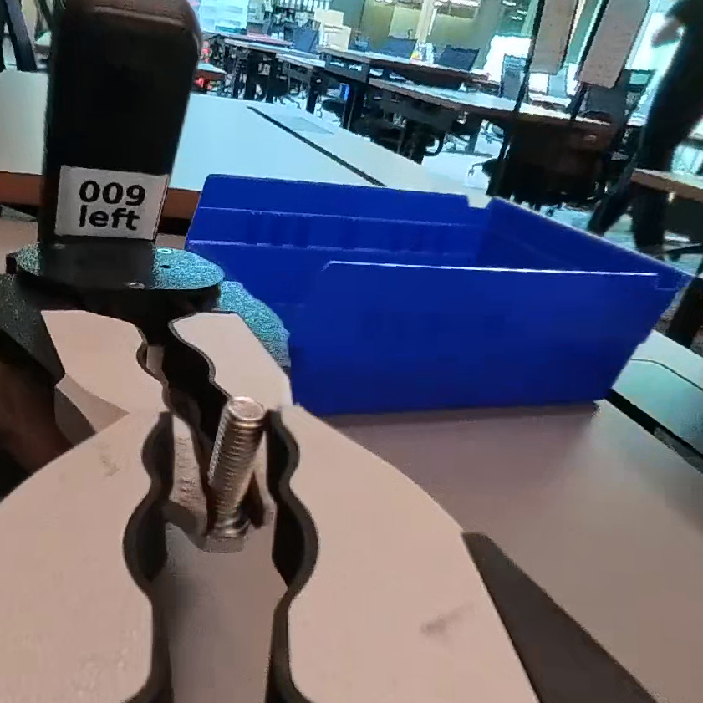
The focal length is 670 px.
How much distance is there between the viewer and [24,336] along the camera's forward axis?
0.578ft

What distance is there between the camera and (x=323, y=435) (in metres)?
0.116

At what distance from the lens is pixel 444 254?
66.4 centimetres

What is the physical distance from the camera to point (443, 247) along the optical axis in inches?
26.05

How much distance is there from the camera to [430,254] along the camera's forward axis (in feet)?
2.153

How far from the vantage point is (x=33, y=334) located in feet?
0.588

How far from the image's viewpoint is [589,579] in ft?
1.121

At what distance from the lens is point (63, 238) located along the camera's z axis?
0.244 metres
